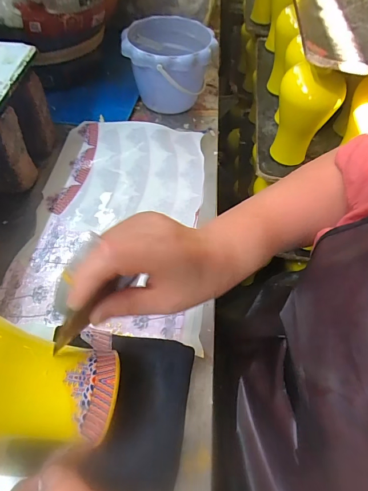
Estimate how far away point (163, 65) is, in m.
0.520
